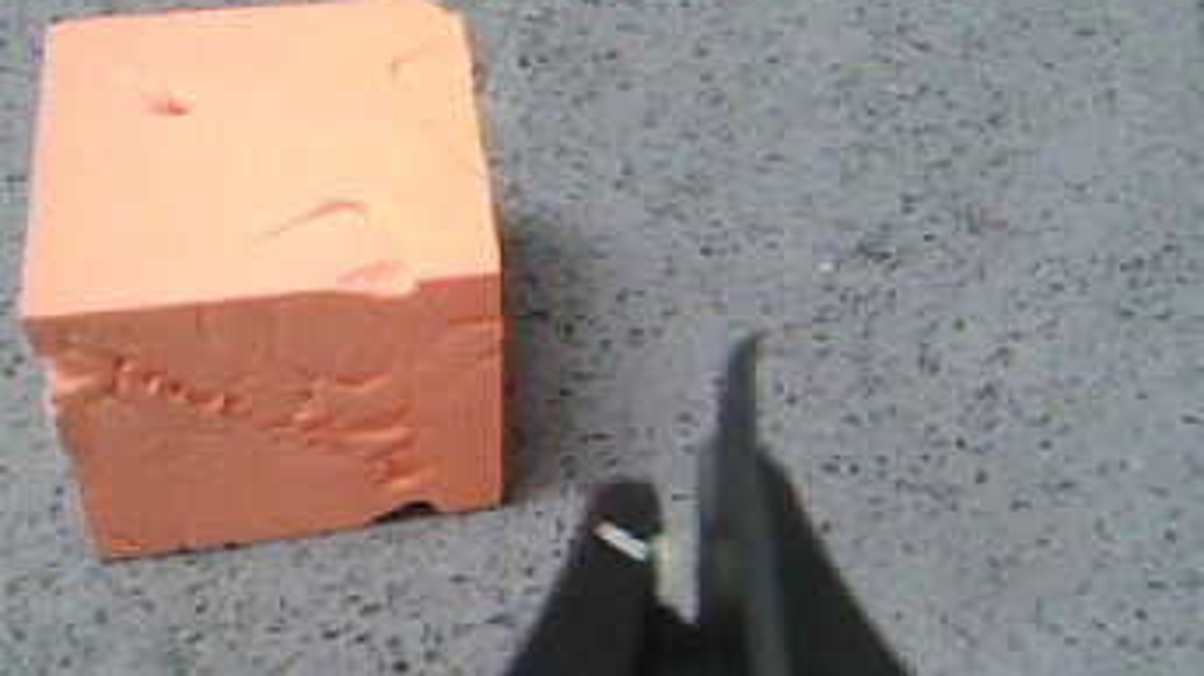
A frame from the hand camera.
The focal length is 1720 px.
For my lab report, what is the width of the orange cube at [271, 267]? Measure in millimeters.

63 mm wide.

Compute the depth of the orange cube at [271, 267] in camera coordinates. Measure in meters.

That's 0.234 m.

